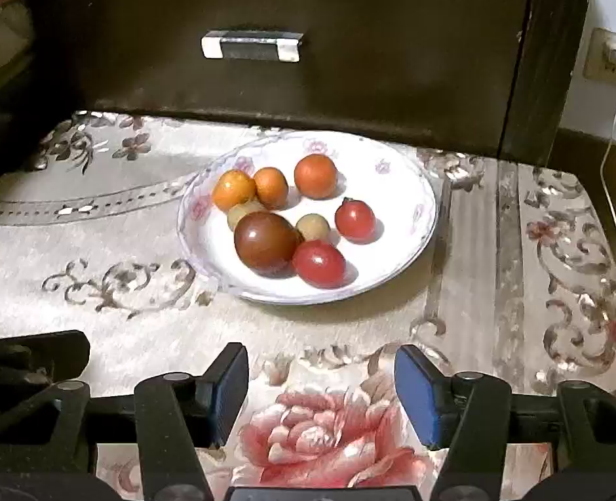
From the lens, pixel 214,44 is about 39.4 centimeters away.
As the crow flies, the plate at pixel 408,195 to the patterned cloth at pixel 74,248 is 26.6 centimeters.
Between pixel 459,467 and pixel 239,175, the nearer to the camera turns out to be pixel 459,467.
From the viewpoint of this photo, the plate at pixel 408,195 is 35.1 centimeters away.
As for pixel 23,324 and pixel 563,204, the farther away is pixel 563,204.
By my estimate, the patterned cloth at pixel 74,248 is 36.1 centimeters from the camera.
The scene depth at pixel 151,243 is 36.2 centimeters.
The vector from pixel 168,243 to pixel 214,44 has a length of 17.9 centimeters.
